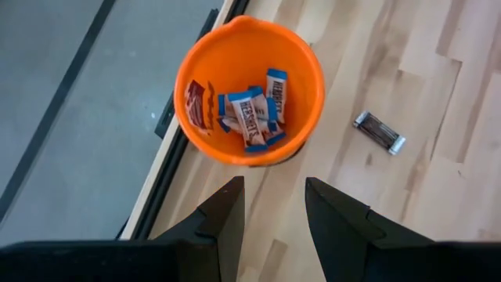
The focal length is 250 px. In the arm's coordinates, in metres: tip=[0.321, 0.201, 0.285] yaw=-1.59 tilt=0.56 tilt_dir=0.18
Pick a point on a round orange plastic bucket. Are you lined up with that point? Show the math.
Round orange plastic bucket: at (251, 45)
Spot straight below the gripper: (283, 192)
Offset right in the image: about -0.035 m
Offset up in the image: about 0.185 m
Image right, in the arm's axes = (cos(yaw), sin(yaw)) = (cos(-1.59), sin(-1.59)) = (-0.019, -1.000)
Image up, in the arm's axes = (-sin(yaw), cos(yaw)) = (1.000, -0.019)
Move = offset right * image right + offset up * image up = -0.035 * (-0.019, -1.000) + 0.185 * (1.000, -0.019) = (0.186, 0.031) m
New position = tip + move = (0.321, 0.201) + (0.186, 0.031) = (0.507, 0.232) m
Distance to move = sqrt(0.186^2 + 0.031^2) = 0.189 m
Lined up (within 0.02 m)? 0.189 >= 0.02, so no
